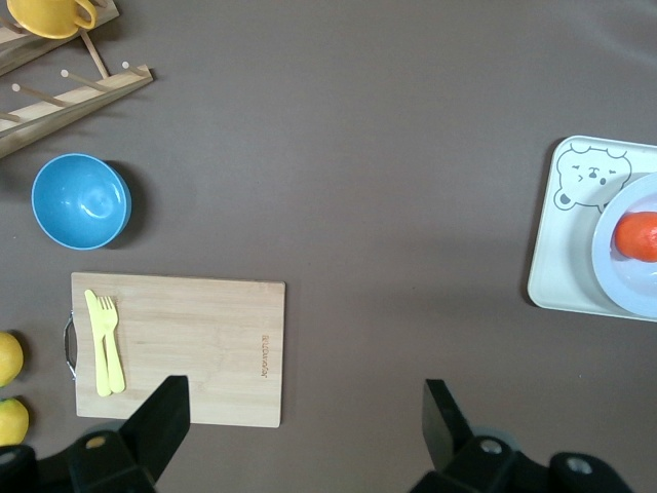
What's the depth of the point at (70, 365) in this frame? Reply in plain English.
Answer:
Depth: 63.5 cm.
Tell me if the point at (511, 108) is beyond 30 cm from the camera. Write 1 for yes and 0 for no.
Answer:
1
Distance of the point at (275, 289) from the lens? Reply in plain English.
Answer:
Its depth is about 61.1 cm.
Guess how far the point at (586, 59) is from the lens. Reply in plain English.
Answer:
Approximately 58.3 cm.
At what distance from the camera does the point at (61, 366) appear? Reply in plain English.
Answer:
Around 64.0 cm.
The point at (446, 308): more than 29 cm from the lens or not? Write 1 for yes and 0 for no.
Answer:
1
